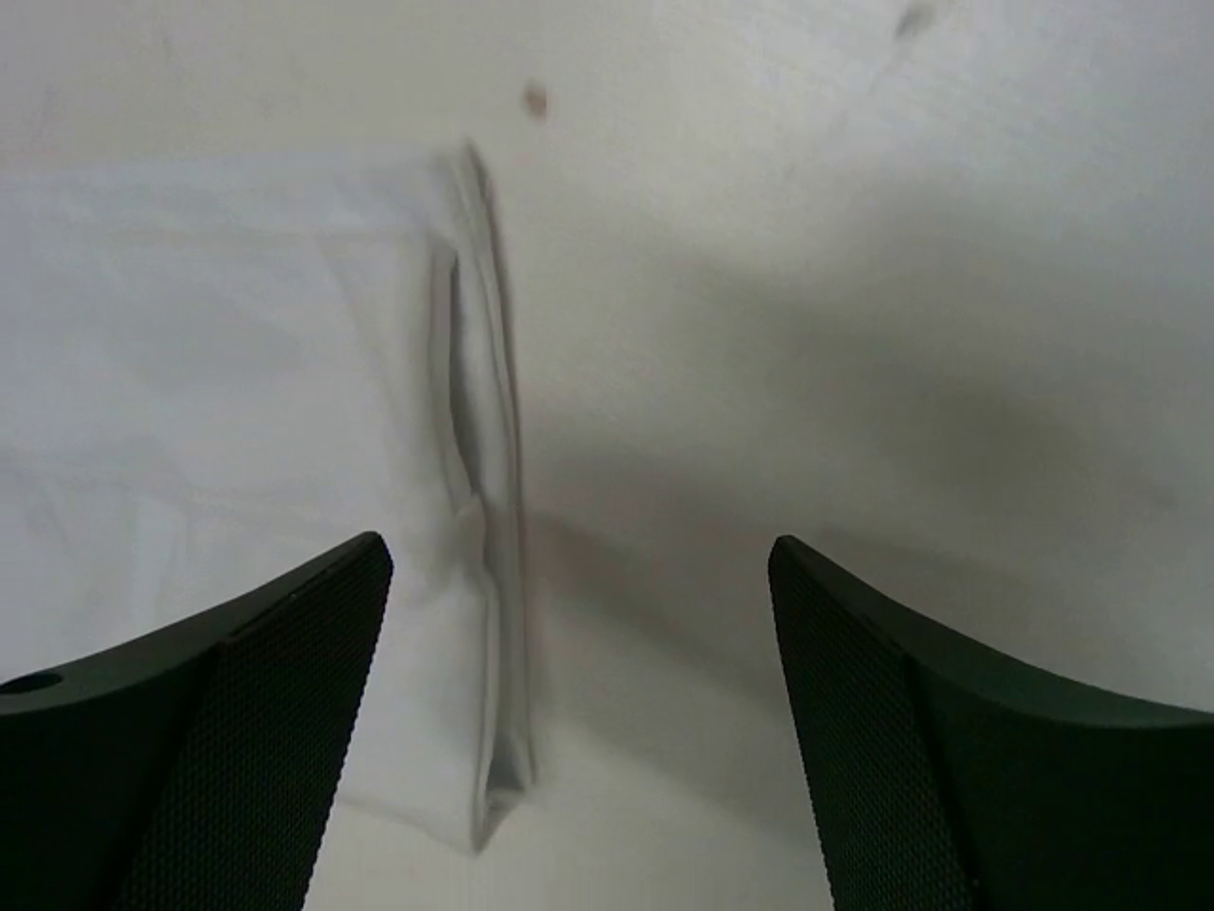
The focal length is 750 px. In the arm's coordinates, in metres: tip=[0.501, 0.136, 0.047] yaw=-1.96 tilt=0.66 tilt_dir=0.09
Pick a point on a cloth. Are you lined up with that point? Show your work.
Cloth: at (255, 374)
Where the gripper would land if it went straight down: (627, 498)
Offset right in the image: about -0.109 m
Offset up in the image: about 0.022 m
Image right, in the arm's axes = (cos(yaw), sin(yaw)) = (cos(-1.96), sin(-1.96)) = (-0.379, -0.925)
Image up, in the arm's axes = (-sin(yaw), cos(yaw)) = (0.925, -0.379)
Move = offset right * image right + offset up * image up = -0.109 * (-0.379, -0.925) + 0.022 * (0.925, -0.379) = (0.062, 0.092) m
New position = tip + move = (0.501, 0.136) + (0.062, 0.092) = (0.563, 0.228) m
Length of the move = sqrt(0.062^2 + 0.092^2) = 0.111 m
Lined up (within 0.02 m)? 0.111 >= 0.02, so no
